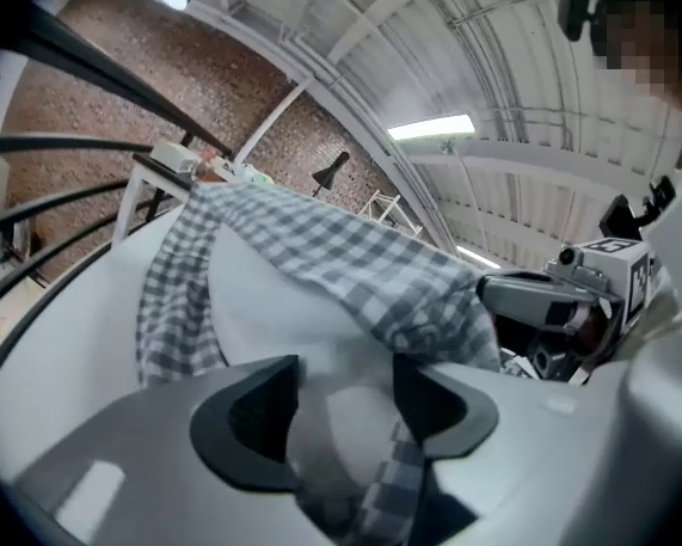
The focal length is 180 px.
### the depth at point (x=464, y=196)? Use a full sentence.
Seen from the camera, point (x=464, y=196) lies at a depth of 9.6 feet.

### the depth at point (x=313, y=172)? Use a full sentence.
Seen from the camera, point (x=313, y=172) lies at a depth of 8.8 feet.

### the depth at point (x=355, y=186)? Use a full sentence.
Seen from the camera, point (x=355, y=186) lies at a depth of 10.1 feet.

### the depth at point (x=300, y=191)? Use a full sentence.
Seen from the camera, point (x=300, y=191) lies at a depth of 9.0 feet.

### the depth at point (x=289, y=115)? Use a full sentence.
Seen from the camera, point (x=289, y=115) lies at a depth of 6.9 feet.

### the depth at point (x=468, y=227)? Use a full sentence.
Seen from the camera, point (x=468, y=227) lies at a depth of 12.3 feet.

